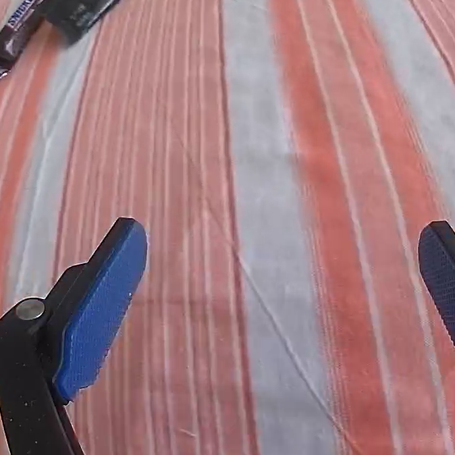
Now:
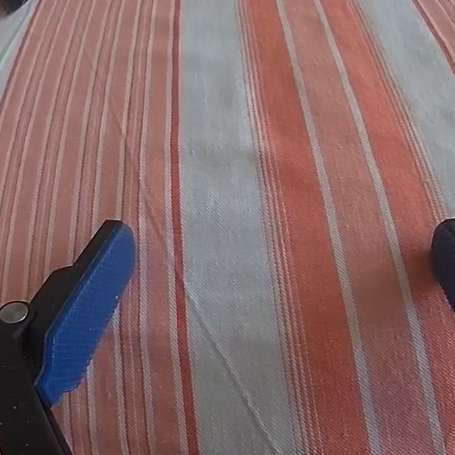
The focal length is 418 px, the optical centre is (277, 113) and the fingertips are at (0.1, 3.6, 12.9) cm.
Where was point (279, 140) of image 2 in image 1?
[310, 146]
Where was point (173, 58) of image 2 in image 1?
[221, 82]
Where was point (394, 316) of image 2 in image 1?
[402, 281]
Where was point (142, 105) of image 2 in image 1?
[199, 122]
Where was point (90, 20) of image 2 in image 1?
[147, 51]
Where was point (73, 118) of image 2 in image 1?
[141, 135]
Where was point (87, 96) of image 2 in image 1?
[151, 116]
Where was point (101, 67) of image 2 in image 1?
[161, 92]
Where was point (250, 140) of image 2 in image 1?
[287, 147]
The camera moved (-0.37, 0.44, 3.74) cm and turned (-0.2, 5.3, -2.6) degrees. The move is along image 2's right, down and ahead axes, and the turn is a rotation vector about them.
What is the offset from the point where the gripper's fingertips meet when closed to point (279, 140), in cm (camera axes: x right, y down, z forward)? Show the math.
Same point in image 1: (310, 146)
Lens distortion: small
With the camera's turn undone = (310, 146) rotated by (0.2, -5.3, 2.6) degrees = (270, 145)
Parallax in x = 270 − 279 = -9 px, too small to triangulate
Estimated depth ≈ 14.1 cm
Right of the camera = (x − centre x) × depth ÷ focal length = (279 − 277) × 14.1 ÷ 418 = 0.1 cm
Down from the camera = (y − centre y) × depth ÷ focal length = (140 − 113) × 14.1 ÷ 418 = 0.9 cm
Offset = (right, down, depth) − fingertips = (0.1, 0.9, 14.1) − (0.1, 3.6, 12.9) = (0.0, -2.7, 1.2) cm
Between the fingers? no
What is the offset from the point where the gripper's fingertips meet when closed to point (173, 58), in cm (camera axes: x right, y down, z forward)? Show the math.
Same point in image 1: (221, 82)
Lens distortion: small
With the camera's turn undone = (221, 82) rotated by (0.2, -5.3, 2.6) degrees = (183, 77)
Parallax in y = 77 − 58 = 19 px
Pixels from centre = 77 − 113 = -36 px
Depth = (focal length × move down − pixels from centre × move ahead) ÷ parallax = (418 × 0.44 − (-36) × 3.74) ÷ 19 = (183.92 − (-134.64)) ÷ 19 = 318.56 ÷ 19 = 16.8 cm
Right of the camera = (x − centre x) × depth ÷ focal length = (173 − 277) × 16.8 ÷ 418 = -4.2 cm
Down from the camera = (y − centre y) × depth ÷ focal length = (58 − 113) × 16.8 ÷ 418 = -2.2 cm
Offset = (right, down, depth) − fingertips = (-4.2, -2.2, 16.8) − (0.1, 3.6, 12.9) = (-4.3, -5.8, 3.9) cm
Between the fingers? no
